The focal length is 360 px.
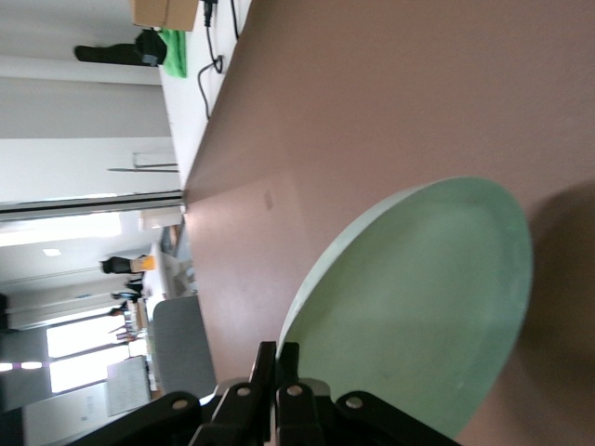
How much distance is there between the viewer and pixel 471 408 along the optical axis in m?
0.216

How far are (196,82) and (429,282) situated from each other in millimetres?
829

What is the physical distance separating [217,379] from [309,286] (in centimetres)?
111.8

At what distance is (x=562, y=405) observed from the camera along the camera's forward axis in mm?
222

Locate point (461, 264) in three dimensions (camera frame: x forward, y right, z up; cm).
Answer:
(19.3, 8.6, -2.0)

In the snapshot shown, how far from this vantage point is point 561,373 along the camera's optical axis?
220 mm

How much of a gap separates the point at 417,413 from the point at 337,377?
0.066m

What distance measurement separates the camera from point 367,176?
0.352 meters

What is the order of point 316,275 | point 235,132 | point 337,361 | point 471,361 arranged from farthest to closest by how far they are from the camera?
point 235,132 → point 471,361 → point 337,361 → point 316,275

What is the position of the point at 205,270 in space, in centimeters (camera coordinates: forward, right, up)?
(106.3, -27.9, -12.9)

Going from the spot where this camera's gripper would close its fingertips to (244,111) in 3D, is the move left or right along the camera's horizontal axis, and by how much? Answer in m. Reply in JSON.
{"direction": "left", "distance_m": 0.084}

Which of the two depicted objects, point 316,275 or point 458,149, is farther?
point 458,149

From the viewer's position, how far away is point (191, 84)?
905 millimetres

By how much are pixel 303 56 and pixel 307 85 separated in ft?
0.114

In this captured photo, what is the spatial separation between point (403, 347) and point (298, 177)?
0.310m

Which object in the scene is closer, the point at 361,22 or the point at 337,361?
the point at 337,361

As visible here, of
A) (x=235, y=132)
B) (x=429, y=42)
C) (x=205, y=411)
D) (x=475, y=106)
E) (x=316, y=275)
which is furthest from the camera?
(x=235, y=132)

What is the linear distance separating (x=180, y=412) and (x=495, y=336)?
7.39 inches

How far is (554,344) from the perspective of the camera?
0.220m

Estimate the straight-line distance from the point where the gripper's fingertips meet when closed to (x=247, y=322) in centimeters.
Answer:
63.0

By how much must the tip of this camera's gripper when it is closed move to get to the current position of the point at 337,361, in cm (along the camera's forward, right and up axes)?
(2.1, 2.9, -0.7)

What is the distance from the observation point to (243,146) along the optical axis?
645mm

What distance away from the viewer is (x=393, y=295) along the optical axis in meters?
0.187

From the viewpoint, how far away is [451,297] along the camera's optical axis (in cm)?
20.1

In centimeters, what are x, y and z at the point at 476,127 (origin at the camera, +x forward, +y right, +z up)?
(24.5, 12.0, 6.8)

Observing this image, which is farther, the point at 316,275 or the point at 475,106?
the point at 475,106

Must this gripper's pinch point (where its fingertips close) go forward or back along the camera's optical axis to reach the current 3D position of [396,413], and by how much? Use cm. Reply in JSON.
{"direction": "back", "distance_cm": 6.0}
